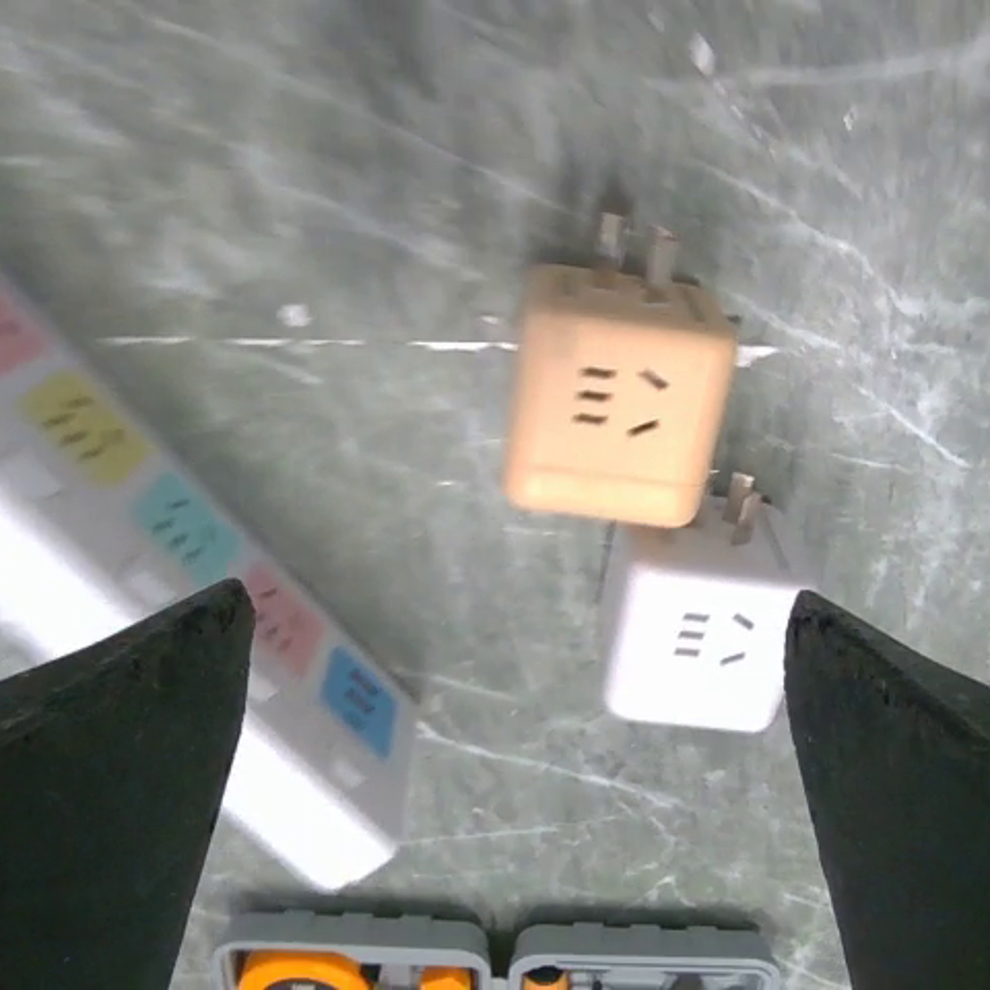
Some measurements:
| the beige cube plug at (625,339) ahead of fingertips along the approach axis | 9 cm |
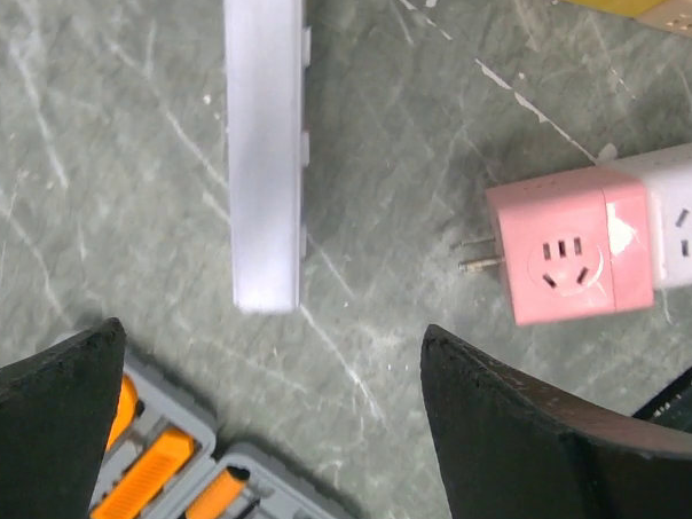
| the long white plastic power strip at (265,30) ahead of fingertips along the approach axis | 11 cm |
